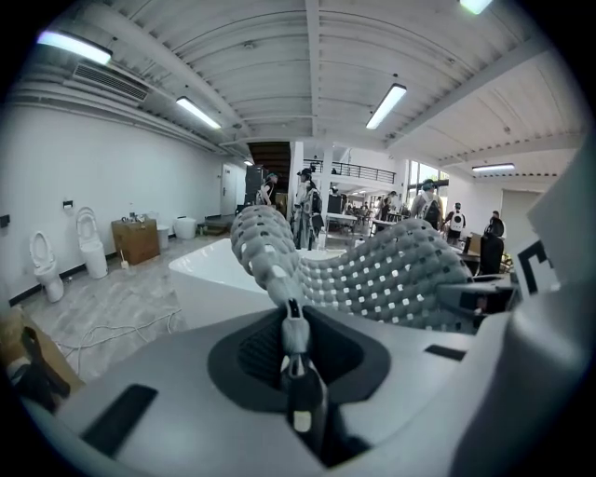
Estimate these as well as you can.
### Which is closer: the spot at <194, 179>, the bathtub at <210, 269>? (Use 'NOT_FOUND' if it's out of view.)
The bathtub at <210, 269>

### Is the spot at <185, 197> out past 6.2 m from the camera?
Nope

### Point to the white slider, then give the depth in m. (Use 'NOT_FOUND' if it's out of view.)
NOT_FOUND

